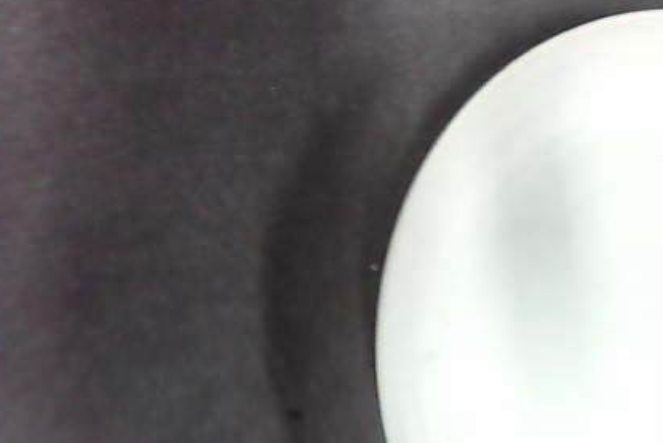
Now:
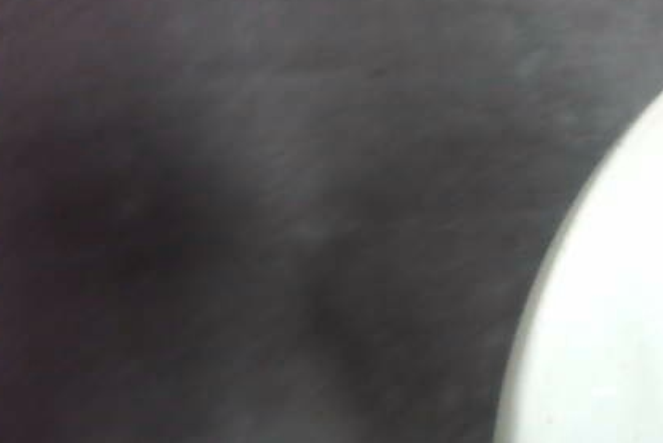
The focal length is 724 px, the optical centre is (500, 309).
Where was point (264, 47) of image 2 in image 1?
out of view
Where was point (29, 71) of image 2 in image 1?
out of view
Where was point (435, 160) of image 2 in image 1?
out of view
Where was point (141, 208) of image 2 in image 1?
out of view
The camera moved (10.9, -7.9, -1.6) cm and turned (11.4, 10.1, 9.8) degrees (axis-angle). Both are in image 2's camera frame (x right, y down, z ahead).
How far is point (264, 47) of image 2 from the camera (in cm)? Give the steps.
Same point in image 1: out of view, so can't triangulate
Depth by eye ≈ 33.4 cm
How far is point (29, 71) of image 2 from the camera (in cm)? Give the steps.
Same point in image 1: out of view, so can't triangulate
Depth by eye ≈ 28.9 cm
